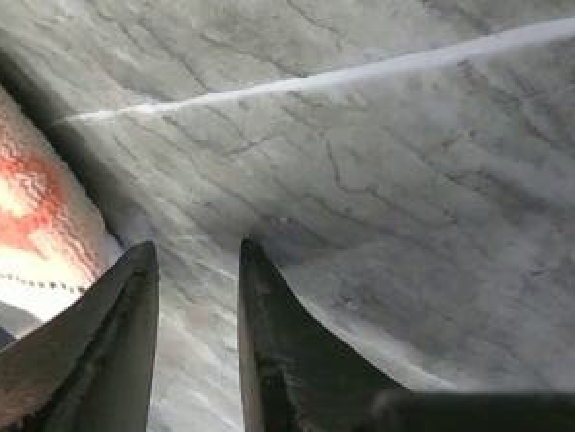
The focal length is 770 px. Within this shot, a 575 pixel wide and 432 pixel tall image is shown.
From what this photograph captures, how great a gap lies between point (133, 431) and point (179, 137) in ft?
0.168

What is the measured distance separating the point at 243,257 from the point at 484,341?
0.044m

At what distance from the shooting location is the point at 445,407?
0.035m

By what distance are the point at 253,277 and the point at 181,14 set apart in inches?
1.71

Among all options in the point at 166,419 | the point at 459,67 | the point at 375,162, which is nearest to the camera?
the point at 459,67

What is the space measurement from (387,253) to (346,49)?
1.63 inches

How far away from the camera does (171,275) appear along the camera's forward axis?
18.2 cm

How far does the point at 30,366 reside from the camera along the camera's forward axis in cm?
8.6

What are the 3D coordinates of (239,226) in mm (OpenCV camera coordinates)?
(-9, 2, 144)

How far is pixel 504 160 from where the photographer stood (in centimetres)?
9.4

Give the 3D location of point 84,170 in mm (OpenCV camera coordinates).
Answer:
(-44, -10, 163)

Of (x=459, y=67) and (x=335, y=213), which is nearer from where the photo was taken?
(x=459, y=67)

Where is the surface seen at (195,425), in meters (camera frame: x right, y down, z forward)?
(-0.035, 0.077, 0.287)

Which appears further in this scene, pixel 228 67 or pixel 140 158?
pixel 140 158

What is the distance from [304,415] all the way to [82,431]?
1.25 inches

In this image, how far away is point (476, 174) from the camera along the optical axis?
0.099 meters

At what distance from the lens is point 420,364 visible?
14.8 centimetres

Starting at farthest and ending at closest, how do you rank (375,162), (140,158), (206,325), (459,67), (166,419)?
(166,419) > (206,325) > (140,158) > (375,162) > (459,67)

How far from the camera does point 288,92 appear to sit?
105 mm

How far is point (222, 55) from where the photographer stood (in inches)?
4.20

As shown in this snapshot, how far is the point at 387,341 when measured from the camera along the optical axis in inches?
5.82

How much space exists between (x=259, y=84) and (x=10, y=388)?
5.3cm
